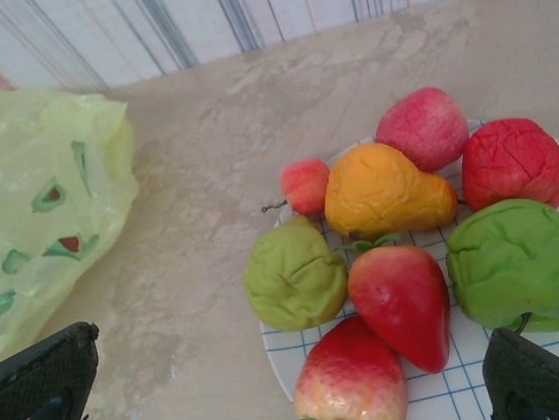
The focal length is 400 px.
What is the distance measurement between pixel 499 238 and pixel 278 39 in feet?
1.176

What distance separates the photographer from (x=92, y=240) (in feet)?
1.095

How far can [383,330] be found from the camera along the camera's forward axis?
21.8 cm

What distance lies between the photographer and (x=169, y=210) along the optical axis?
387mm

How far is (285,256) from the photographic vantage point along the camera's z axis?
0.772 ft

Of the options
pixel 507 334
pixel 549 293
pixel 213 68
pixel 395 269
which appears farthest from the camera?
pixel 213 68

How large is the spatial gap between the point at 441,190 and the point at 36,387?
0.243m

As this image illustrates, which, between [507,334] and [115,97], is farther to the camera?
[115,97]

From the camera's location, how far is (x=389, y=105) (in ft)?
1.183

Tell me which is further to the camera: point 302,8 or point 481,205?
point 302,8

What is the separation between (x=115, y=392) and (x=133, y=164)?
9.28 inches

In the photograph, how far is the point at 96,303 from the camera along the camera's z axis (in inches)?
14.16

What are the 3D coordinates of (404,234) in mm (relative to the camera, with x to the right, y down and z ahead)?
(90, 18, 286)

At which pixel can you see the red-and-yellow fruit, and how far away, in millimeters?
[350, 382], 200 millimeters

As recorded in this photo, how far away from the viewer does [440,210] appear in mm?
259

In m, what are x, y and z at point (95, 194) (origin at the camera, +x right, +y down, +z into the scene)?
(-0.156, -0.013, 0.342)

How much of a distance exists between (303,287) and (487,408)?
120mm

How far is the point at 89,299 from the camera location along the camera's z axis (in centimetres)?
36.5
